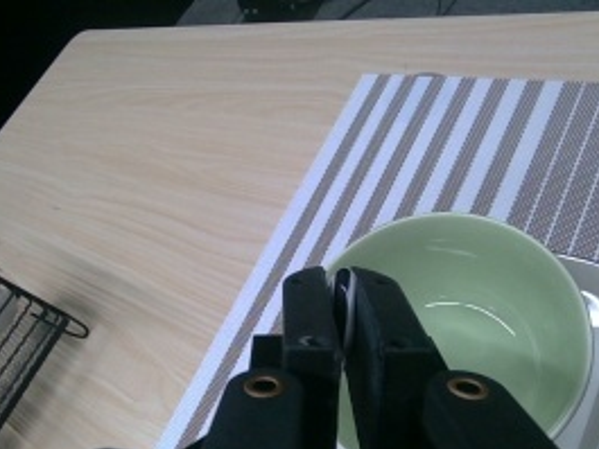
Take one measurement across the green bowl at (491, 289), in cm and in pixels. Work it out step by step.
True size ~ 10.6 cm
Edges: (390, 224), (587, 376)
Apparent size = sqrt((587 - 390)**2 + (376 - 224)**2) = 249 px
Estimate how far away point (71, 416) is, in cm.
36.6
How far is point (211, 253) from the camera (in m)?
0.382
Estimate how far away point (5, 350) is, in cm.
43.3
